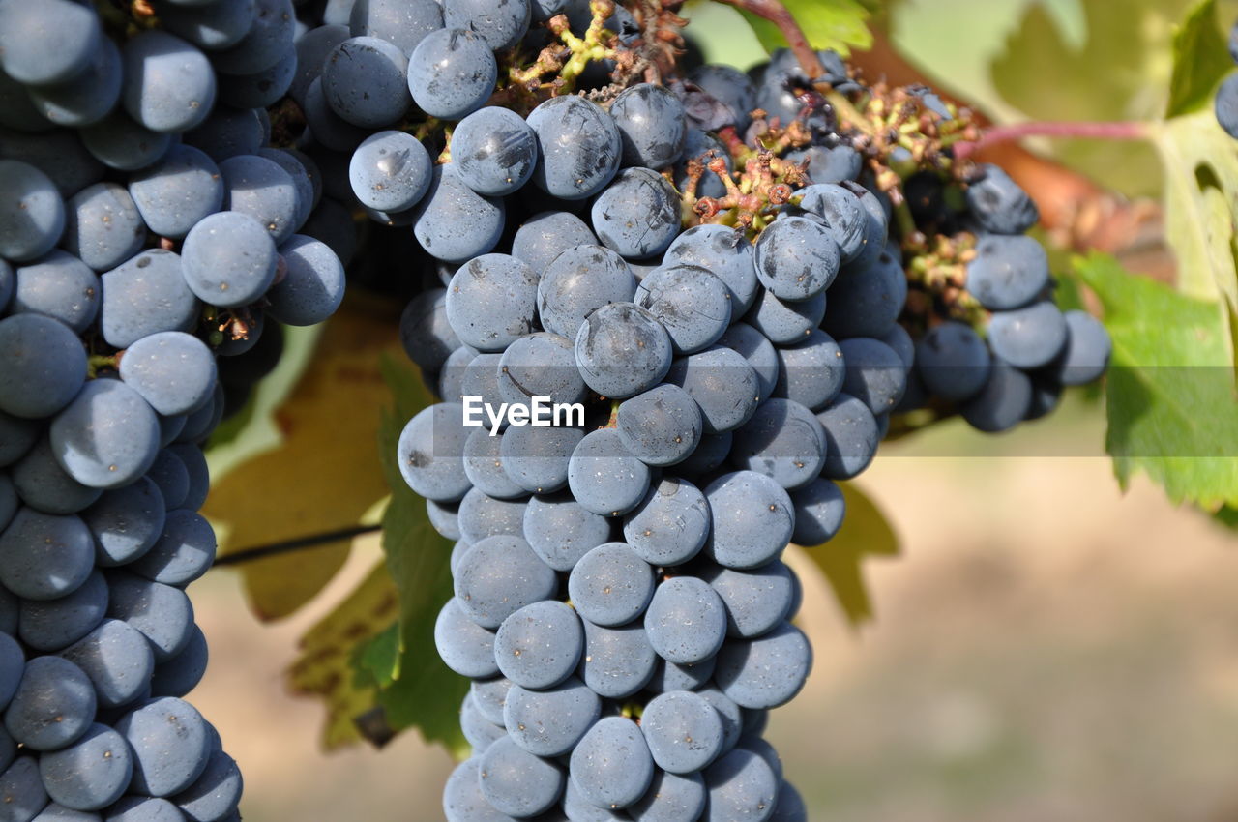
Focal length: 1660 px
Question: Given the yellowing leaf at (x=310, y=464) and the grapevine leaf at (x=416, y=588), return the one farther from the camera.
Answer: the yellowing leaf

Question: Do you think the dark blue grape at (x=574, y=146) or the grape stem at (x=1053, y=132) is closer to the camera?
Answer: the dark blue grape

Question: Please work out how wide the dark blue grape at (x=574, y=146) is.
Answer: 12 millimeters

